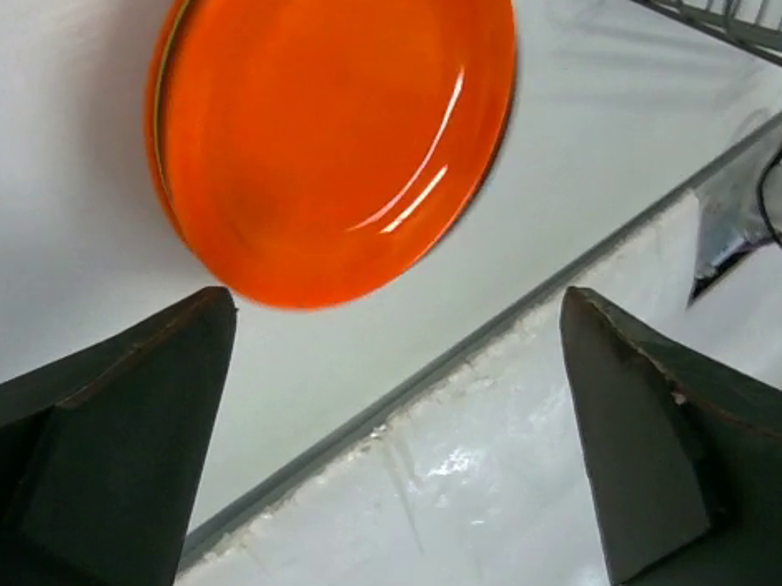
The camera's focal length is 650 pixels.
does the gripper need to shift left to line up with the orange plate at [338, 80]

yes

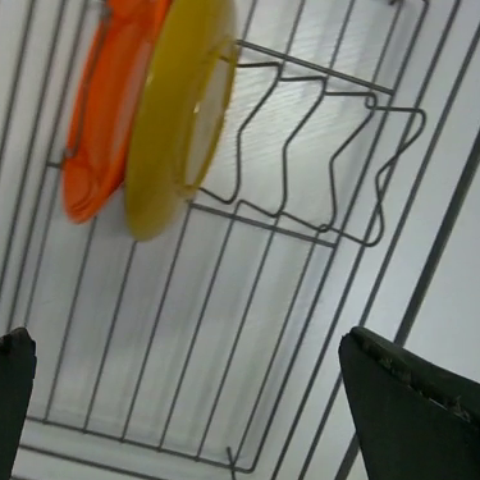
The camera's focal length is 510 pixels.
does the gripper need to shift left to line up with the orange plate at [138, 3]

yes

